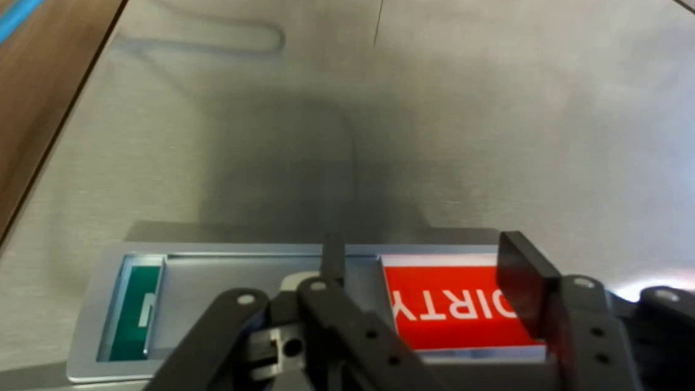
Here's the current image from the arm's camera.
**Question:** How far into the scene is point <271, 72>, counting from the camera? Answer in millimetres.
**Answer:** 277 millimeters

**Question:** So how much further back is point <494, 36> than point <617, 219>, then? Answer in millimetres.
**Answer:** 145 millimeters

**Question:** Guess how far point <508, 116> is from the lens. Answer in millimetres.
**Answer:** 289 millimeters

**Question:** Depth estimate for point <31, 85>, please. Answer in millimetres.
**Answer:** 244 millimeters

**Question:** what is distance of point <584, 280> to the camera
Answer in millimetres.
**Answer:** 127 millimeters

